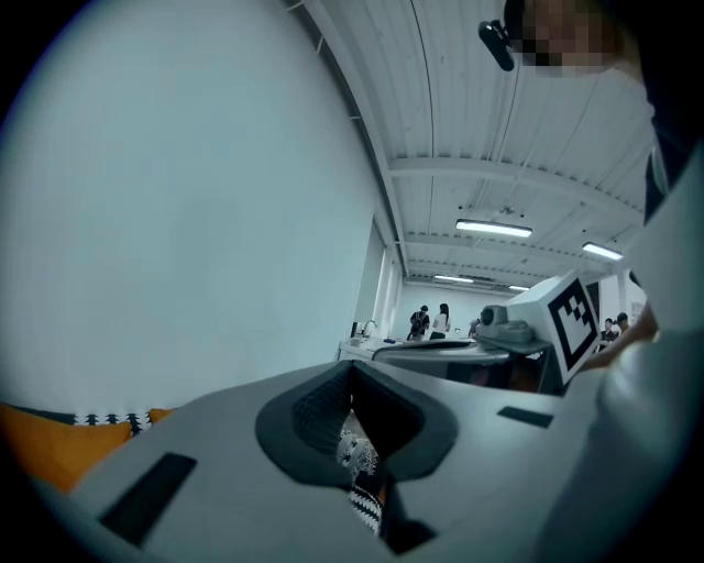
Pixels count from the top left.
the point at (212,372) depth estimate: 0.46 m
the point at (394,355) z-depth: 0.13 m
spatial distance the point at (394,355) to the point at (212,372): 0.70 m
